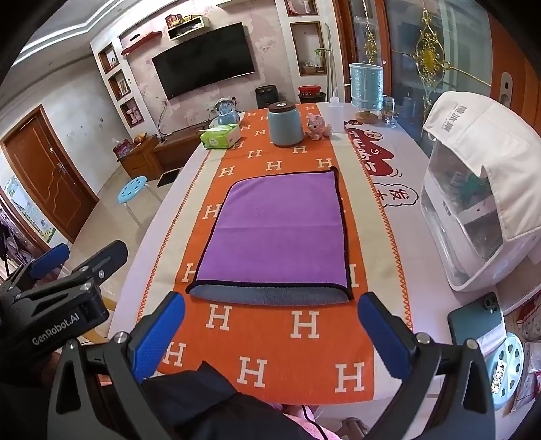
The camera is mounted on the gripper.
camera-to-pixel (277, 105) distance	22.7 in.
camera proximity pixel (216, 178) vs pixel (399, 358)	Pixel (399, 358).
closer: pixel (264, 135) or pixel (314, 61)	Pixel (264, 135).
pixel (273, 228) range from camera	17.1 in.
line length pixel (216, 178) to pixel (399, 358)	24.9 in.
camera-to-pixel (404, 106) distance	25.2 in.
